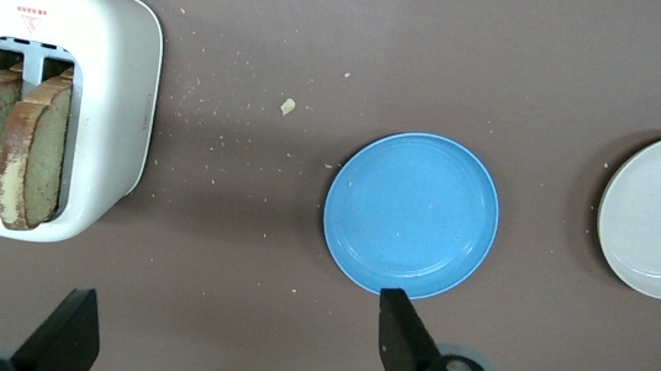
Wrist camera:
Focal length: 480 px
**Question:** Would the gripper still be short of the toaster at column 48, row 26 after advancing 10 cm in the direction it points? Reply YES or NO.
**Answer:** YES

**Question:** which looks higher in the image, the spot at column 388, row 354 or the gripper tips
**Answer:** In the image, the gripper tips appear higher than the spot at column 388, row 354.

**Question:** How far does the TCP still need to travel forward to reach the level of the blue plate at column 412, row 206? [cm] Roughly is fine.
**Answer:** Approximately 38 cm.

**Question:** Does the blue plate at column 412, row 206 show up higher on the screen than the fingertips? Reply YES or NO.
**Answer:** YES.

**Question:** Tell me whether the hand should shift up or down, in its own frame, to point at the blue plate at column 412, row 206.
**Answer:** You'd move down.

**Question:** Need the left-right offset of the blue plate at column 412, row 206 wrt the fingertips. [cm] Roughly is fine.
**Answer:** Just about 17 cm right.

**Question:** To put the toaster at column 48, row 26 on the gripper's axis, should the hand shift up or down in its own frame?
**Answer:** Shift up.

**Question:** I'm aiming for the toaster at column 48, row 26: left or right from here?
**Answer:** Left.

